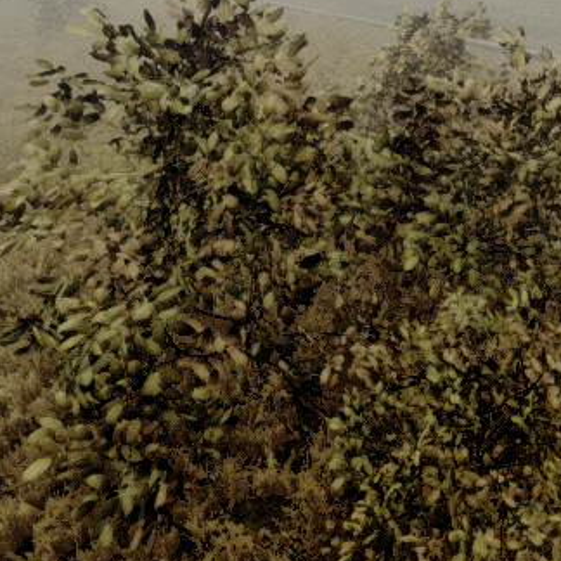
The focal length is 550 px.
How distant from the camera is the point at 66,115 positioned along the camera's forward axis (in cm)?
468

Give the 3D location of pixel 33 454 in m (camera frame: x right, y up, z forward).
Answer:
(-1.92, -1.31, 5.22)

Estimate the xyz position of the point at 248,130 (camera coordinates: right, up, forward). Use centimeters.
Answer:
(-19, 98, 351)

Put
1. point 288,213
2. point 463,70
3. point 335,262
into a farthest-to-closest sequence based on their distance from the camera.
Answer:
point 463,70, point 288,213, point 335,262

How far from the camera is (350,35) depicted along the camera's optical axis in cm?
1531

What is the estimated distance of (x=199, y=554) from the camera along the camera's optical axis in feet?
15.4

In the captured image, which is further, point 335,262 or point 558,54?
point 558,54

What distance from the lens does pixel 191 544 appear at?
477 cm

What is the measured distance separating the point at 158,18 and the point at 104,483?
22.8m

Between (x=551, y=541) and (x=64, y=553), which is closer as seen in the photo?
(x=551, y=541)

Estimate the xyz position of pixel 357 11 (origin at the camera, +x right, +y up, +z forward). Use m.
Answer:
(2.97, 10.58, 20.03)

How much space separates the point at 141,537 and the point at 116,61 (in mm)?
3017

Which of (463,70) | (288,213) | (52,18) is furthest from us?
(52,18)

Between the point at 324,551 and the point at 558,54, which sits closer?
the point at 324,551

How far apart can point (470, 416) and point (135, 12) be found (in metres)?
25.3

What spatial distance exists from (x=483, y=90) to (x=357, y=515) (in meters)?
3.15

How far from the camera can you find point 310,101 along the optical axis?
363cm

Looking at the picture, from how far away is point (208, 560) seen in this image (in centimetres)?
418

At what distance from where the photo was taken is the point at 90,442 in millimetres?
3953

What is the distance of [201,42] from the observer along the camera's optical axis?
4932mm

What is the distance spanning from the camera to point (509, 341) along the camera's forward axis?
314 cm

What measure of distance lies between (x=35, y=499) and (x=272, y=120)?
12.0 feet

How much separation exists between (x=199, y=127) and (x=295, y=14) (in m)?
18.2
